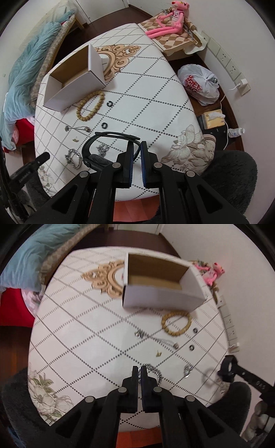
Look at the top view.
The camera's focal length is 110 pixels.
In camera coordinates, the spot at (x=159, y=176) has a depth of 3 in.
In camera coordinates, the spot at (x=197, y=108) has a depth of 23 in.
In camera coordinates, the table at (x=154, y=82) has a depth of 9 in.
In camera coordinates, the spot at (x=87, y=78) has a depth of 8 in.
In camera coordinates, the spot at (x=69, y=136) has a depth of 9 in.
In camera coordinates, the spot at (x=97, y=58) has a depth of 9 in.
